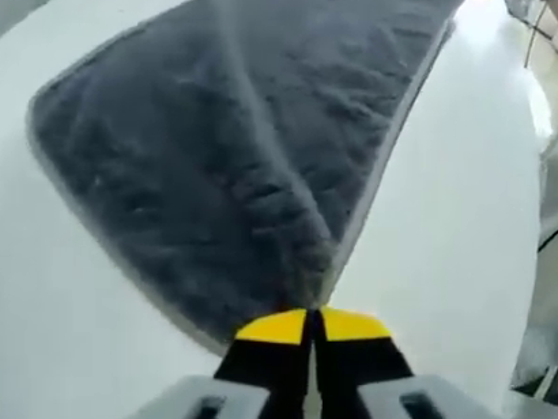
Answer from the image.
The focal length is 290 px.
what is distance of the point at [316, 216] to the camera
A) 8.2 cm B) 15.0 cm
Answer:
B)
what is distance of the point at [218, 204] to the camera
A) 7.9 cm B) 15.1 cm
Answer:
B)
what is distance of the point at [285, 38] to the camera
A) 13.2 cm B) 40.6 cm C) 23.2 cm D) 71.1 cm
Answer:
C)
